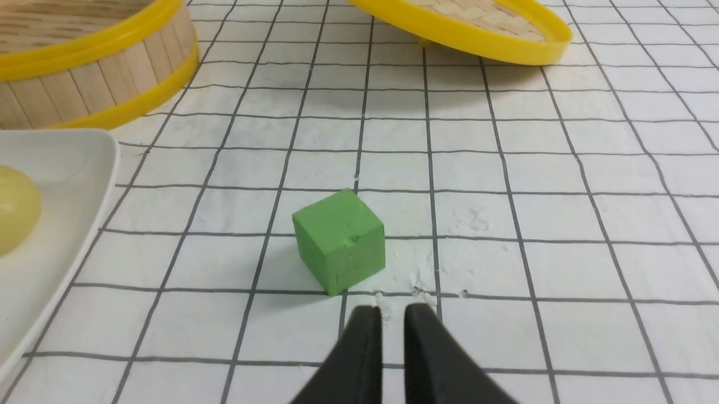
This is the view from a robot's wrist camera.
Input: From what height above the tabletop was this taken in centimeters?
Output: ~21.7 centimetres
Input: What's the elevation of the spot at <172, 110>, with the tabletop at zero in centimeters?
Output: ~0.0 centimetres
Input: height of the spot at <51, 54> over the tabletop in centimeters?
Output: ~6.5 centimetres
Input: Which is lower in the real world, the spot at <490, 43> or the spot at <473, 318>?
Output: The spot at <473, 318>
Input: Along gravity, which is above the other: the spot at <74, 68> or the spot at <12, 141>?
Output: The spot at <74, 68>
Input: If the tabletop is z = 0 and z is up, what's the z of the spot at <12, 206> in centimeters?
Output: ~3.6 centimetres
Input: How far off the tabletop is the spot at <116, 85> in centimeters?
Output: ~3.2 centimetres
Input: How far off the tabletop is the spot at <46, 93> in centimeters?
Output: ~4.1 centimetres
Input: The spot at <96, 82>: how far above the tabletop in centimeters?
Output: ~3.9 centimetres
